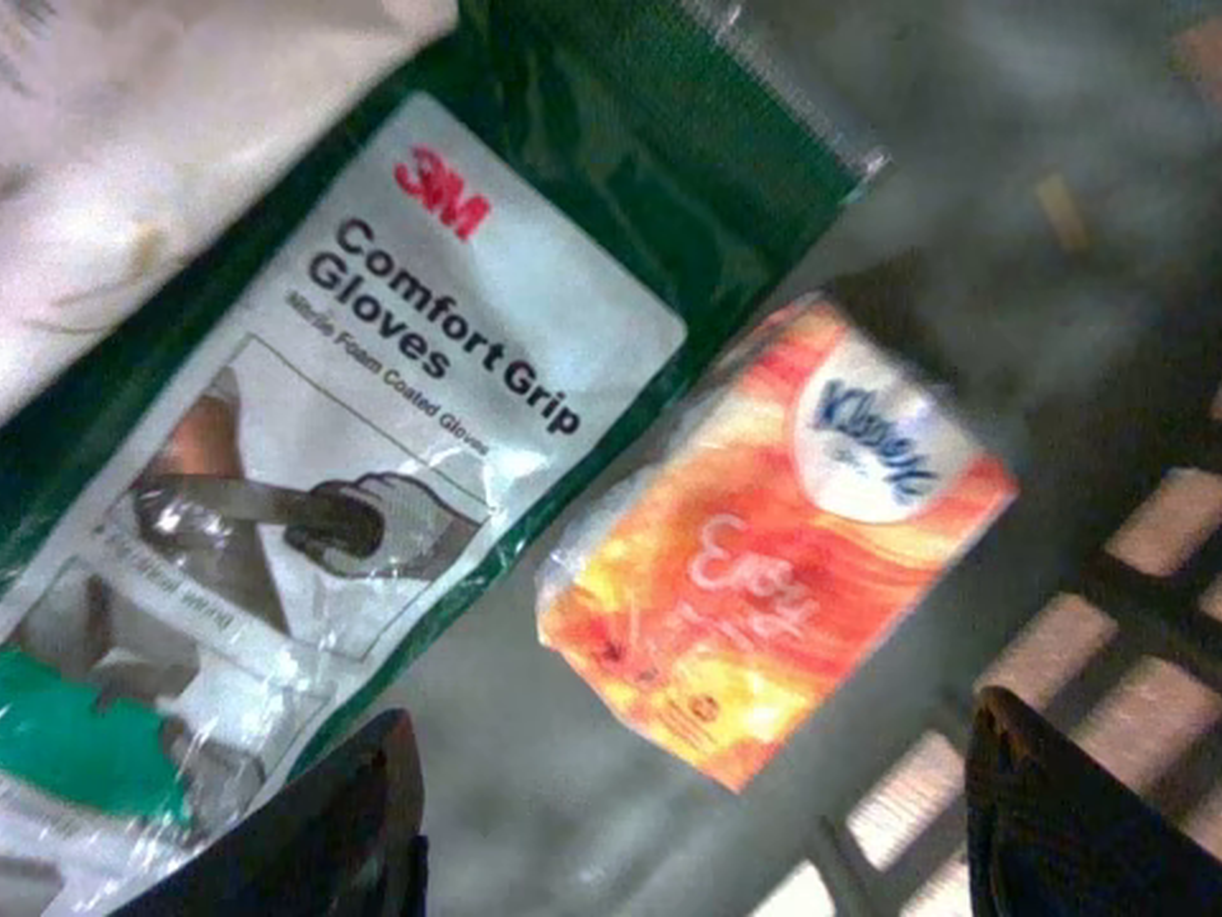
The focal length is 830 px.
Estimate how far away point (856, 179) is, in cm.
14.8
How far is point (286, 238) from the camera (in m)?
0.128
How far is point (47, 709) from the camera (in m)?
0.139
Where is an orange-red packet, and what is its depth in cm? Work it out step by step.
Pixel: (821, 495)
Endpoints: (613, 711), (918, 386)
Span in pixels = √((918 - 613)² + (711 - 386)²) = 446 px
Real span ≈ 7.5 cm
Distance = focal length · real span / span in pixels = 830 · 7.5 / 446 = 14.0 cm
